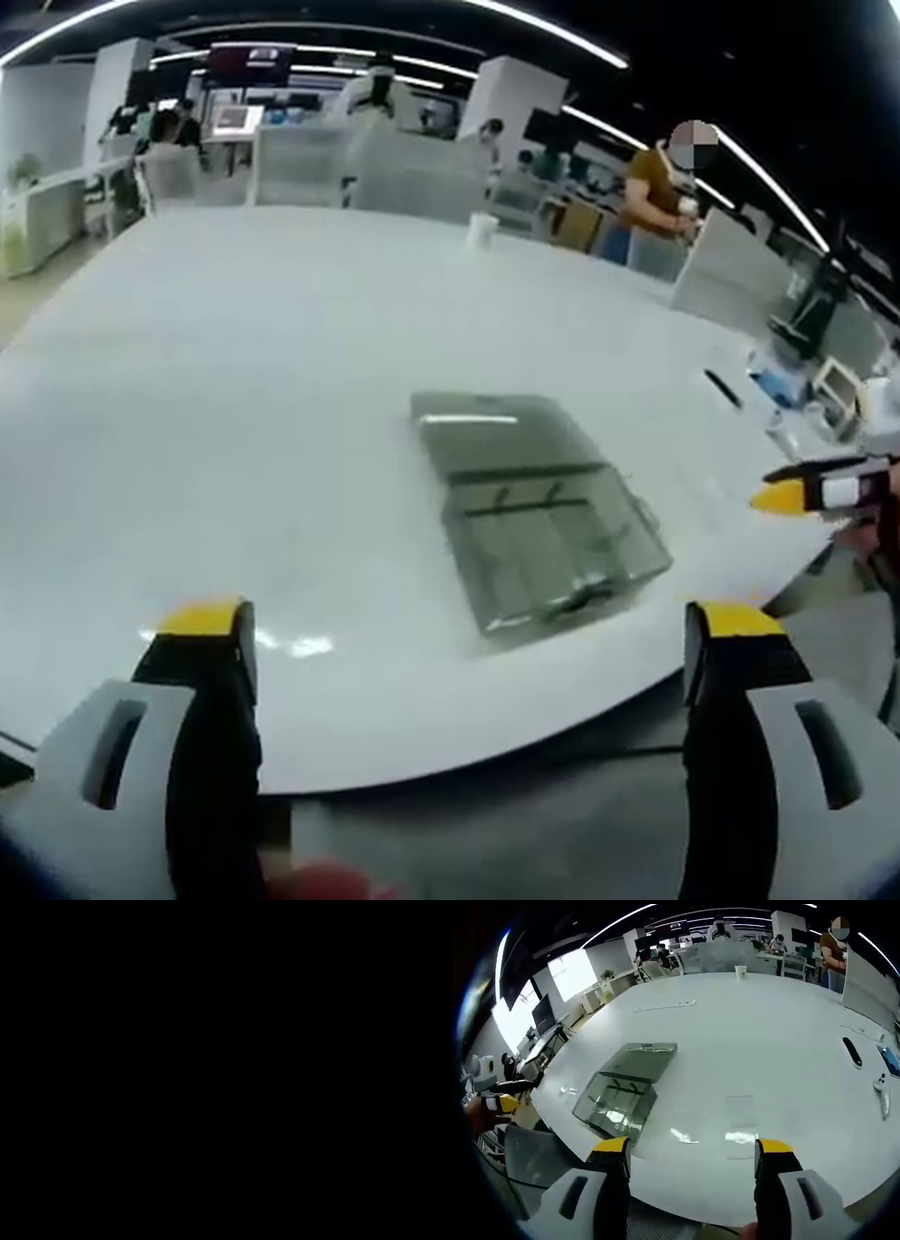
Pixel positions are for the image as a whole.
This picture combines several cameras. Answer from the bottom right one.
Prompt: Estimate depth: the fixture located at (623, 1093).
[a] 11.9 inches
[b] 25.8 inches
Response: a

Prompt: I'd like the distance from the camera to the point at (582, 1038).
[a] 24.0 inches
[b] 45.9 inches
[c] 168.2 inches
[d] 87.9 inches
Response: a

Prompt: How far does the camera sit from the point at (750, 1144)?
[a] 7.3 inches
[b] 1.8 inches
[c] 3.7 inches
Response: a

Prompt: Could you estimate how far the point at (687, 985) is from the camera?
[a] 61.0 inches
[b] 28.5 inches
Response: b

